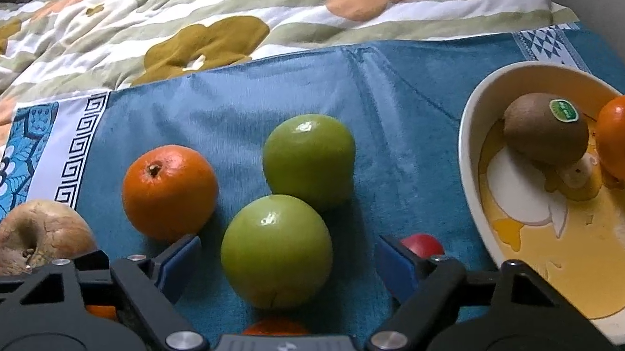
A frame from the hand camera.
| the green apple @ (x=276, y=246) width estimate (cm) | 4.9 |
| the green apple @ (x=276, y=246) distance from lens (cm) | 13.6 |
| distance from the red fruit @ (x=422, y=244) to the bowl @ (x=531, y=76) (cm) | 15.6 |
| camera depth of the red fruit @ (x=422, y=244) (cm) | 15.5 |
